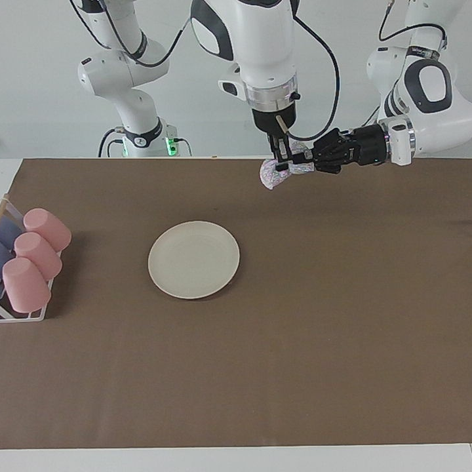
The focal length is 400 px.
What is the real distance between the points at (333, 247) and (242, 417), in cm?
47.5
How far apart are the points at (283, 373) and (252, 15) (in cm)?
68.0
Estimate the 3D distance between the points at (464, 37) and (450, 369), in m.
1.38
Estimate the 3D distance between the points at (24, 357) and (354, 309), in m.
0.75
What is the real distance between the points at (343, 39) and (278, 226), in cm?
95.0
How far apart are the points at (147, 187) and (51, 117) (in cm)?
100.7
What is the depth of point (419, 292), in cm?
98.6
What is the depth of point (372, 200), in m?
1.16
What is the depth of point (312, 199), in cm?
115.2
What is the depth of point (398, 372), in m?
0.87
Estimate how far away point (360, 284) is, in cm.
99.6
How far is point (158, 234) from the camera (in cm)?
106.6
